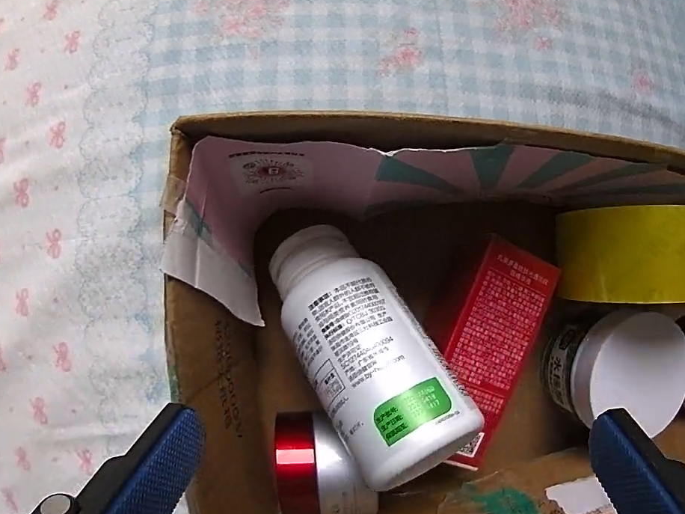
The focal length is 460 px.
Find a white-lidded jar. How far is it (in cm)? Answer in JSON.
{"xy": [628, 359], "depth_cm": 19.8}
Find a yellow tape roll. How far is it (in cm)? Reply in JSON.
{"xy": [620, 255], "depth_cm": 17.7}
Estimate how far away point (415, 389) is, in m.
0.149
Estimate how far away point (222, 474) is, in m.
0.141
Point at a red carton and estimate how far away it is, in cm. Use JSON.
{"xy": [487, 316], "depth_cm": 19.6}
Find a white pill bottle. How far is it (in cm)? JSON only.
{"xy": [379, 376], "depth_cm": 15.1}
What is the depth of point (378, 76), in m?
0.225
